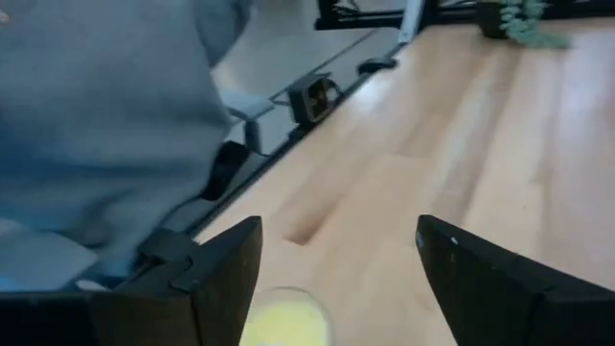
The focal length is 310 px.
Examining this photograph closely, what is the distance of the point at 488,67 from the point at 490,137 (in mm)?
185

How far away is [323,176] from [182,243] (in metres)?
0.14

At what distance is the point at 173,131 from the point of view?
1.044 ft

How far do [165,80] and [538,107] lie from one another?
15.09 inches

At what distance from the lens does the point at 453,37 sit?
564 mm

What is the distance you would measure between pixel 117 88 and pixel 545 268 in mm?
308

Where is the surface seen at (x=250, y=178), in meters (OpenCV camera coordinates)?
(-0.062, 0.004, 0.327)

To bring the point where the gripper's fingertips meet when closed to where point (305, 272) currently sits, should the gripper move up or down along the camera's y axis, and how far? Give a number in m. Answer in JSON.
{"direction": "down", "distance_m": 0.051}

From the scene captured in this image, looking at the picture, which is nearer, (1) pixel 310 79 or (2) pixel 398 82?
(1) pixel 310 79

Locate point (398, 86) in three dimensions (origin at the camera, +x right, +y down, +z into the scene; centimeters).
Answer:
(12.5, -12.4, 43.5)

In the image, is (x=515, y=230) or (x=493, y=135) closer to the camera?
(x=515, y=230)

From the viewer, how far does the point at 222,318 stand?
2.83 inches

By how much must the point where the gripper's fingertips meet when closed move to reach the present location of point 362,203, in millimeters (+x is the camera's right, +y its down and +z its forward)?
(35, 6, 156)

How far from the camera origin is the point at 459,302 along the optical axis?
0.08m

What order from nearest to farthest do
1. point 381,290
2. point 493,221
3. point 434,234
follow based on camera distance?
1. point 434,234
2. point 381,290
3. point 493,221

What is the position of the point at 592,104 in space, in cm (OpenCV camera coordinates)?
(28.9, -7.2, 31.3)

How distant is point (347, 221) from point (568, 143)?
8.30 inches

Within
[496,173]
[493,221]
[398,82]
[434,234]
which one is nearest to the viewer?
[434,234]

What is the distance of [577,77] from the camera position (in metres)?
0.36

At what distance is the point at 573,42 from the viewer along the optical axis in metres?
0.44

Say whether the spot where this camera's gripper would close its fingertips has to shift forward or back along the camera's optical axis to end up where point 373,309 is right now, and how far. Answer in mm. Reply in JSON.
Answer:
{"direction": "forward", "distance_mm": 80}

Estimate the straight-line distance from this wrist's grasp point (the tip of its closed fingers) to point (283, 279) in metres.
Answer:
0.13

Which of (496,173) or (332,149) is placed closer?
(496,173)

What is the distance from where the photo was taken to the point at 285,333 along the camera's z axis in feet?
0.62

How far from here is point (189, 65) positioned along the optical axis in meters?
0.31

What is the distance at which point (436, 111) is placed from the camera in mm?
360

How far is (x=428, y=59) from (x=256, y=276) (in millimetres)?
502
